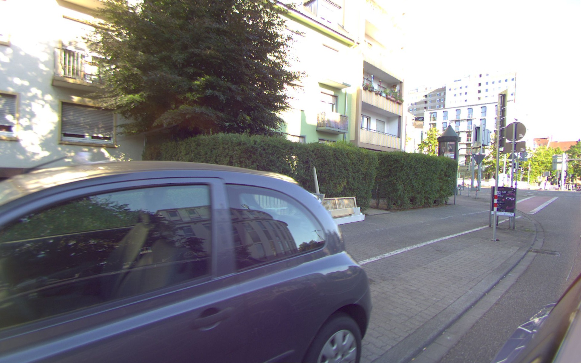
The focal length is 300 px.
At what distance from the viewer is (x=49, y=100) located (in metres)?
10.6

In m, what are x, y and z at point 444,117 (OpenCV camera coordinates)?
(39.74, -14.66, 75.88)

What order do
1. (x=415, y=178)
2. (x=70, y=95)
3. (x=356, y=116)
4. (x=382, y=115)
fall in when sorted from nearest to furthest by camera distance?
(x=70, y=95) < (x=415, y=178) < (x=356, y=116) < (x=382, y=115)

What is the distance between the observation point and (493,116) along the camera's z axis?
224 ft

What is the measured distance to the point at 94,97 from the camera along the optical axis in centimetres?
1146

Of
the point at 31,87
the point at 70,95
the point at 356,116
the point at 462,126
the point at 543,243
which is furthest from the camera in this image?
the point at 462,126

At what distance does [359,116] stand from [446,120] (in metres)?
65.3

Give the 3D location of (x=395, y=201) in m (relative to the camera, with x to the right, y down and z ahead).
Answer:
(4.50, 0.92, 12.35)

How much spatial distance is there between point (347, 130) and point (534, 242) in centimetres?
1361

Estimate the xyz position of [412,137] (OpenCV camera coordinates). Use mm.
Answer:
(29333, -9067, 69815)

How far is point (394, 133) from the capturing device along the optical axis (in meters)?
26.0

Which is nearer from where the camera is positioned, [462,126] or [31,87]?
[31,87]

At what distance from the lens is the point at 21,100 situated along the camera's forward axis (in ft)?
33.2

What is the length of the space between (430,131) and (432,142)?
8.87ft

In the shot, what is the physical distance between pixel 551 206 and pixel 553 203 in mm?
2155

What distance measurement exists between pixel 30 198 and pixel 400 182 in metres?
12.4

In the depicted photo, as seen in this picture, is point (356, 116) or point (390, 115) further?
point (390, 115)

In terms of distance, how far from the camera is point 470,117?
235 feet

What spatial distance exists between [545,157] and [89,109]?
8672 cm

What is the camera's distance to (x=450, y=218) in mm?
10217

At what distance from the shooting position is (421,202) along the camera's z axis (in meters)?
13.4

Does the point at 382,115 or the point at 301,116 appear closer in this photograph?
the point at 301,116

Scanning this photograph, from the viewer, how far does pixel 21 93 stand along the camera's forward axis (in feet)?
33.3
